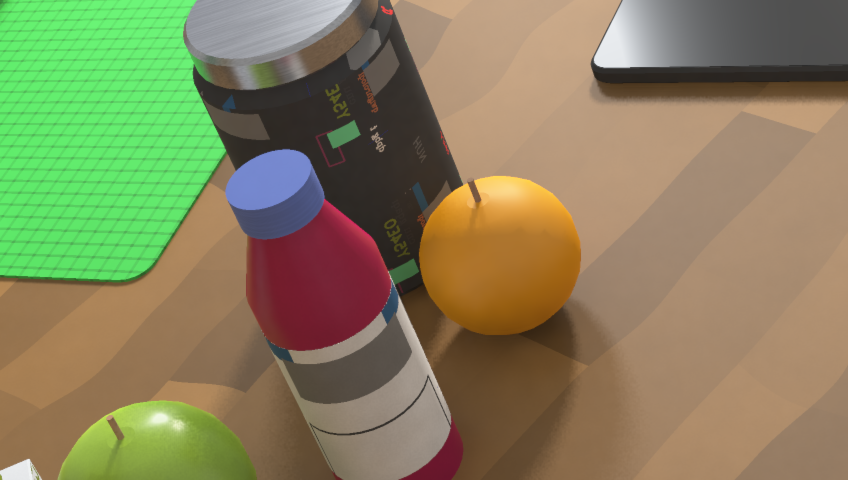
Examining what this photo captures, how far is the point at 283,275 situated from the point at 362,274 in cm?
2.7

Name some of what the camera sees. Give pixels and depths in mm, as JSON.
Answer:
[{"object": "bottle", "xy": [339, 328], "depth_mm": 770}]

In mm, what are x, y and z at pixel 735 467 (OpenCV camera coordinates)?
(107, 78, 789)

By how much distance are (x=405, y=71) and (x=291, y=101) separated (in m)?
0.052

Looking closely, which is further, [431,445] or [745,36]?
[745,36]

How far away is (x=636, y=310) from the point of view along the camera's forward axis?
2.836 feet

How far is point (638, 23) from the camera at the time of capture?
0.988 m

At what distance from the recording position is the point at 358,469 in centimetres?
81.3

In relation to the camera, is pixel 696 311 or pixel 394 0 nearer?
pixel 696 311

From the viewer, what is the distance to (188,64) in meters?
1.091

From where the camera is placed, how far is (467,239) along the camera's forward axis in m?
0.843

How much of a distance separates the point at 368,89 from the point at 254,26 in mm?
48

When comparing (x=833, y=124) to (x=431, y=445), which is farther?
(x=833, y=124)

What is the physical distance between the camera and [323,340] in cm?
77.2

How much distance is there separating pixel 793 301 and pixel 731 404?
2.09 inches

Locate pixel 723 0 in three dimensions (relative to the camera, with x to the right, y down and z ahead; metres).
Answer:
(0.127, -0.102, 0.981)

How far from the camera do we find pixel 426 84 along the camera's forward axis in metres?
1.019

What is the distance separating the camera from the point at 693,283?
0.866m
